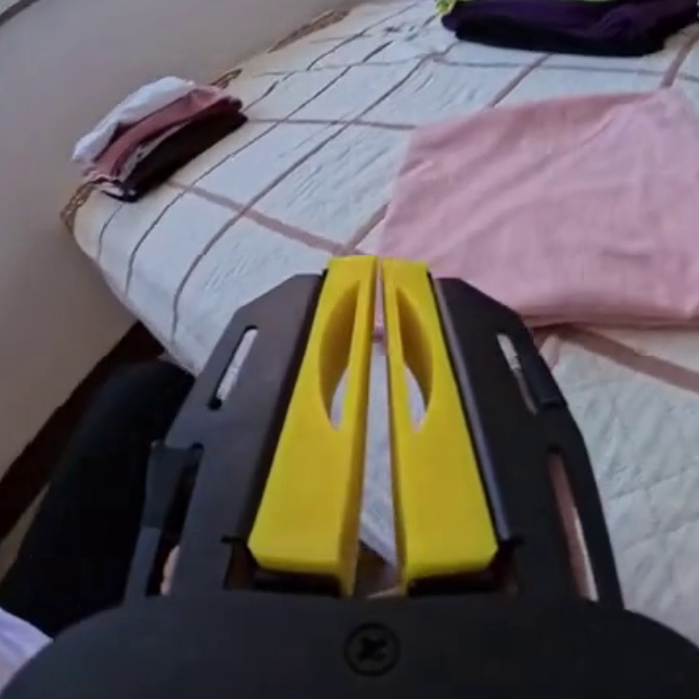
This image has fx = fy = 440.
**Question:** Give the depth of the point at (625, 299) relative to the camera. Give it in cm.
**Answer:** I'd say 24.2 cm.

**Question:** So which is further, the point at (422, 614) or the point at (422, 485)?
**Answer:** The point at (422, 485) is the more distant one.

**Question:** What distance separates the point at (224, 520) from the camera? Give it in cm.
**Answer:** Roughly 6.6 cm from the viewpoint.

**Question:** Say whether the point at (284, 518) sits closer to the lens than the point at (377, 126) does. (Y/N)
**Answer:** Y

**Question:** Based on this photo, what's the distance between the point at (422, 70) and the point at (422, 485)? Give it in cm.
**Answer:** 70.3 cm

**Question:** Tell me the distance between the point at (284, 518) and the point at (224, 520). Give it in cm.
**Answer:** 1.0 cm or so.

